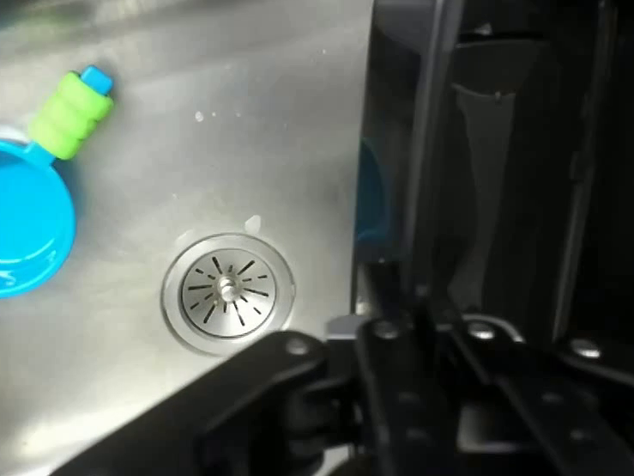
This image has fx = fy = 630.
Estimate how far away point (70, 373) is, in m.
0.54
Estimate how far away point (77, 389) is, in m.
0.55
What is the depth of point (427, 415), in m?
0.09
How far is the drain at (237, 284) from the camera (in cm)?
54.7
